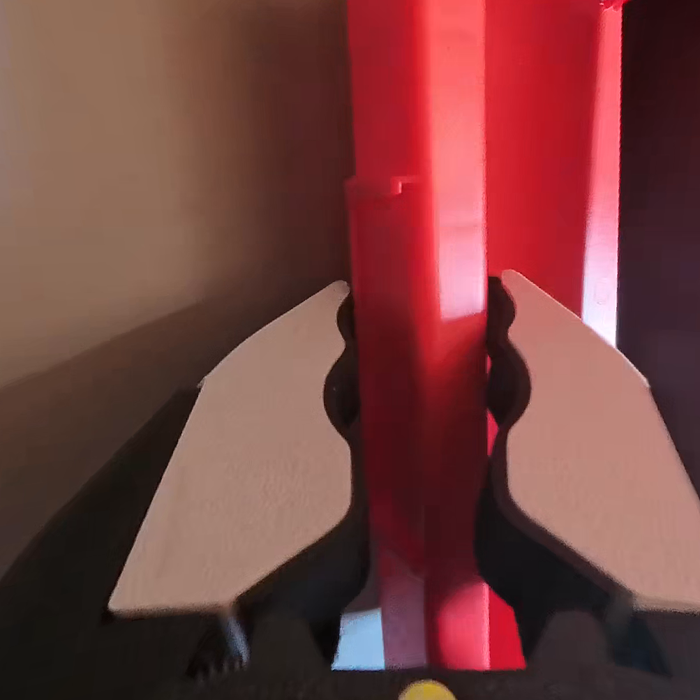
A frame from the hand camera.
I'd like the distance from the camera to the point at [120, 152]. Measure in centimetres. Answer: 12.9 centimetres.
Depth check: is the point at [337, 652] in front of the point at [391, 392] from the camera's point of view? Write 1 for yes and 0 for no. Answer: 0
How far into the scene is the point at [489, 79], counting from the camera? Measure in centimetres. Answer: 14.7 centimetres.
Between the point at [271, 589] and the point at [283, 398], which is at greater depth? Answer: The point at [283, 398].
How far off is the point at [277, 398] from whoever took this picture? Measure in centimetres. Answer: 9.4 centimetres.
